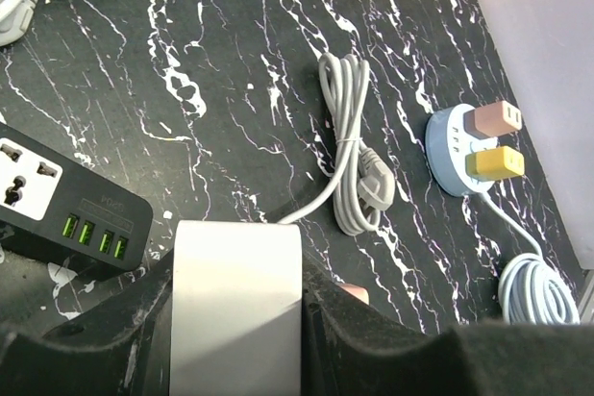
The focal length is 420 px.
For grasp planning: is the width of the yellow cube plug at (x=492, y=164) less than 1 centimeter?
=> No.
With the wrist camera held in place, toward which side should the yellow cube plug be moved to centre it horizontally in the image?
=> Left.
